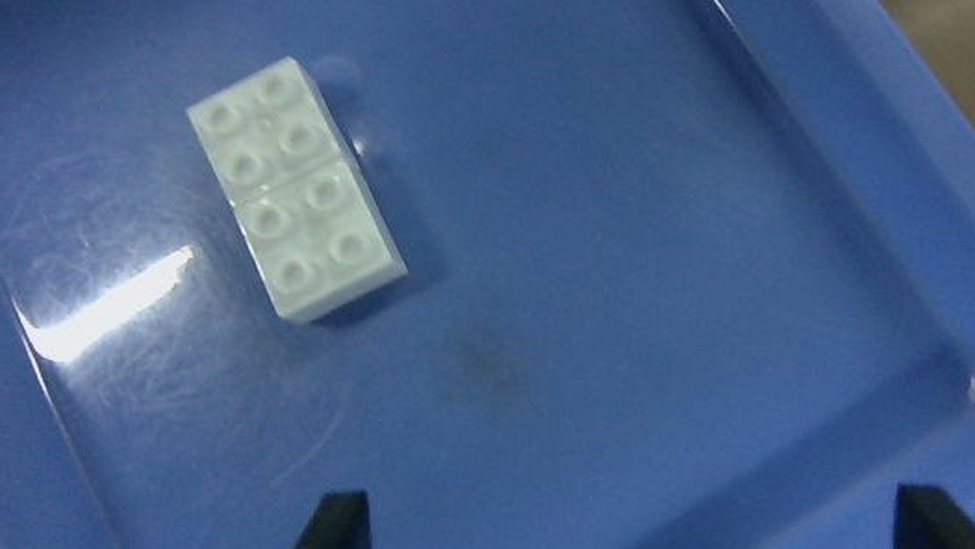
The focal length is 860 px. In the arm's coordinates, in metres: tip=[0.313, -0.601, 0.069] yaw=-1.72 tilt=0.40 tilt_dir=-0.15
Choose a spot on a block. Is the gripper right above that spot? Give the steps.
Block: at (282, 160)
Spot straight below the gripper: (611, 494)
Error right in the picture ≈ -0.085 m
Error up in the picture ≈ 0.086 m
Picture right, in the arm's axes = (cos(yaw), sin(yaw)) = (cos(-1.72), sin(-1.72)) = (-0.149, -0.989)
Picture up, in the arm's axes = (-sin(yaw), cos(yaw)) = (0.989, -0.149)
Move = error right * picture right + error up * picture up = -0.085 * (-0.149, -0.989) + 0.086 * (0.989, -0.149) = (0.098, 0.071) m
New position = tip + move = (0.313, -0.601) + (0.098, 0.071) = (0.411, -0.530) m
Length of the move = sqrt(0.098^2 + 0.071^2) = 0.121 m
Lined up (within 0.02 m)? 0.121 >= 0.02, so no
